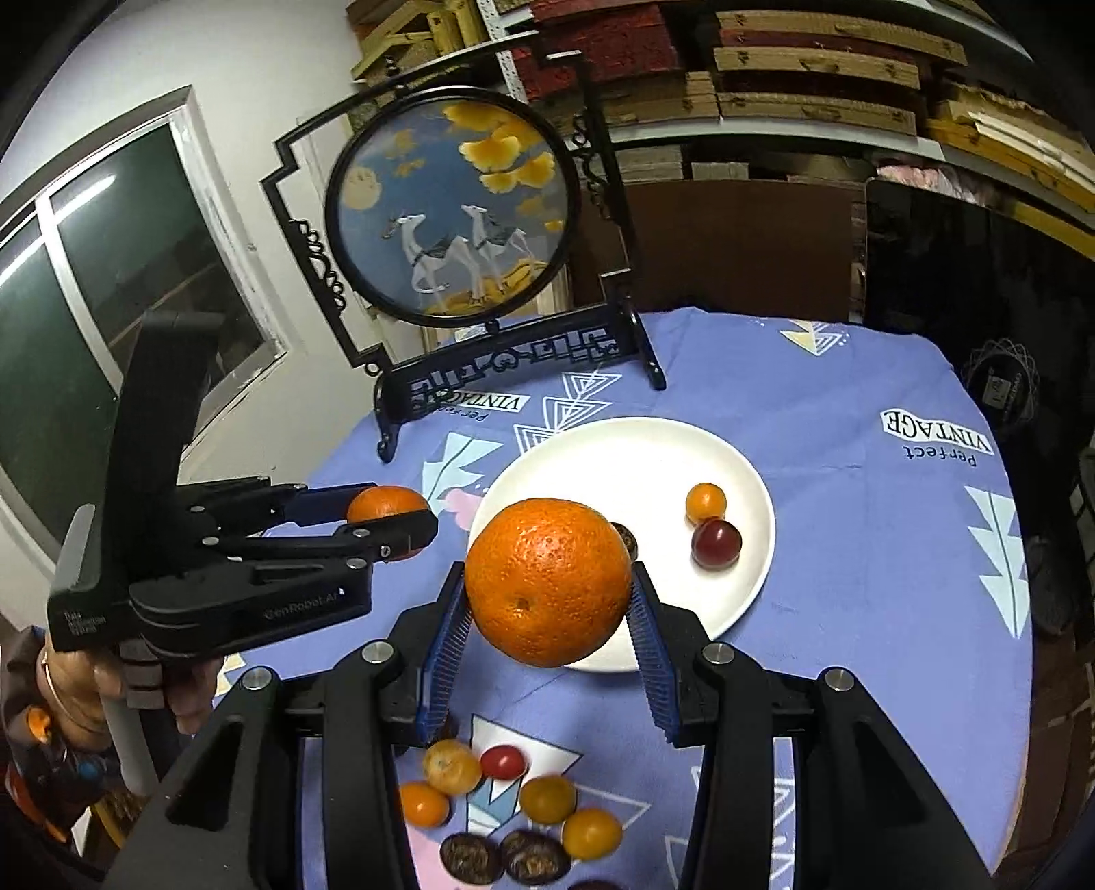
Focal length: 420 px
From this view, does the biggest orange fruit at (549, 567) appear wider than 0.027 m?
a) Yes b) No
a
depth relative to the camera, the red tomato at (499, 761) vs the biggest orange fruit at (549, 567): farther or closer?
a) closer b) farther
b
If the gripper picked up the red tomato at (499, 761), would it bring it closer to the camera or farther from the camera to place it at the black carved stand at (602, 332)?
a) farther b) closer
a
Which is it for the biggest orange fruit at (549, 567) to reach the white plate at (633, 467): farther from the camera, or closer to it?
a) closer b) farther
b
Tell me whether the red tomato at (499, 761) needs to go down or up in the image to reach the biggest orange fruit at (549, 567).
a) up b) down
a
Measured from the black carved stand at (602, 332), is the red tomato at (499, 761) up or down in the camera frame?
a) up b) down
b
The red tomato at (499, 761) remains still. In the picture, must the white plate at (633, 467) travel down or up to get to it?
a) down b) up
a
